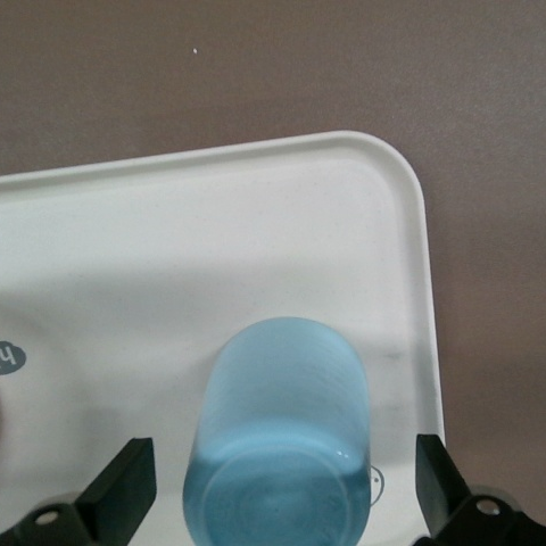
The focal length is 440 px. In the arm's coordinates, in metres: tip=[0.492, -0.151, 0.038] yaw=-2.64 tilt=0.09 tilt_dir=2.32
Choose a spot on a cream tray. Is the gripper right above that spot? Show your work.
Cream tray: at (175, 228)
Spot straight below the gripper: (287, 444)
Offset right in the image ≈ -0.048 m
Offset up in the image ≈ 0.079 m
Image right, in the arm's axes = (cos(yaw), sin(yaw)) = (cos(-2.64), sin(-2.64)) = (-0.877, -0.481)
Image up, in the arm's axes = (-sin(yaw), cos(yaw)) = (0.481, -0.877)
Move = offset right * image right + offset up * image up = -0.048 * (-0.877, -0.481) + 0.079 * (0.481, -0.877) = (0.080, -0.046) m
New position = tip + move = (0.492, -0.151) + (0.080, -0.046) = (0.572, -0.197) m
Distance to move = sqrt(0.080^2 + (-0.046)^2) = 0.092 m
Lined up (within 0.02 m)? 0.092 >= 0.02, so no
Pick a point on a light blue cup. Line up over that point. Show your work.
Light blue cup: at (276, 438)
Spot straight below the gripper: (287, 444)
Offset right in the image ≈ -0.001 m
Offset up in the image ≈ 0.026 m
Image right, in the arm's axes = (cos(yaw), sin(yaw)) = (cos(-2.64), sin(-2.64)) = (-0.877, -0.481)
Image up, in the arm's axes = (-sin(yaw), cos(yaw)) = (0.481, -0.877)
Move = offset right * image right + offset up * image up = -0.001 * (-0.877, -0.481) + 0.026 * (0.481, -0.877) = (0.013, -0.022) m
New position = tip + move = (0.492, -0.151) + (0.013, -0.022) = (0.505, -0.173) m
Distance to move = sqrt(0.013^2 + (-0.022)^2) = 0.026 m
Lined up to begin with (within 0.02 m)? 0.026 >= 0.02, so no
